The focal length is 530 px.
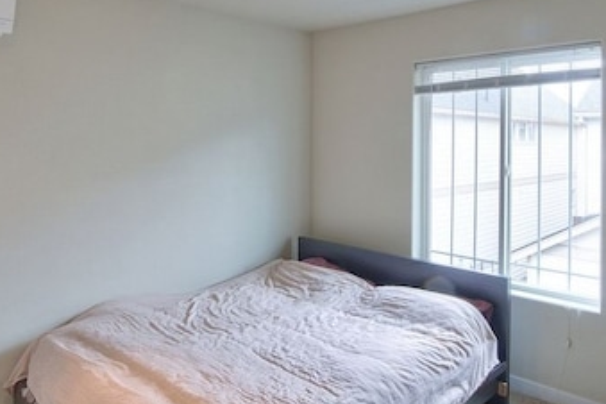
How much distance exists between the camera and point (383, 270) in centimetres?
376

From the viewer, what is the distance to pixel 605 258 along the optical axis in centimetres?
297

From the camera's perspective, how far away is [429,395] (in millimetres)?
2528

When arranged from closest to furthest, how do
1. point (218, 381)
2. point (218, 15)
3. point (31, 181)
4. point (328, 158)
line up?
point (218, 381) < point (31, 181) < point (218, 15) < point (328, 158)

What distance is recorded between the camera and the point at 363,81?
397 centimetres

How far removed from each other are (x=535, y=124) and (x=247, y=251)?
2.18 m

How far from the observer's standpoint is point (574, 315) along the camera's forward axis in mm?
3106

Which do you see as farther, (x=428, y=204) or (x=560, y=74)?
(x=428, y=204)

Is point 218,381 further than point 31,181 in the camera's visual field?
No

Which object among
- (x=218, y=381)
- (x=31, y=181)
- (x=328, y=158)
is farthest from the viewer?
(x=328, y=158)

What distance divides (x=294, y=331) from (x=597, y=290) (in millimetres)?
1738

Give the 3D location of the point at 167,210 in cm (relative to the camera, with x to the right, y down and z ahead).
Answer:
(-89, 4, 348)

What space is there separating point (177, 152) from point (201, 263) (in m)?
0.79

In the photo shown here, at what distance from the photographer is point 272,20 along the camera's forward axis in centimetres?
384

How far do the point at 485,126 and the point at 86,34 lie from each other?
2563 mm

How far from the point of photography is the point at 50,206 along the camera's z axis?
2955 millimetres

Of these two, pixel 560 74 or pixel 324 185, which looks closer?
pixel 560 74

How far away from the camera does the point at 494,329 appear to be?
320 cm

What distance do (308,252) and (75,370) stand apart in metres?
2.11

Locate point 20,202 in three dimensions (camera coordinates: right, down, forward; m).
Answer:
(-1.52, -0.01, 2.84)

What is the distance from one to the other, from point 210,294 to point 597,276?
2.29m

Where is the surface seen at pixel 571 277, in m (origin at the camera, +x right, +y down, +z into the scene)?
(1.58, 0.43, 3.22)

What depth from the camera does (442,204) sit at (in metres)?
3.76
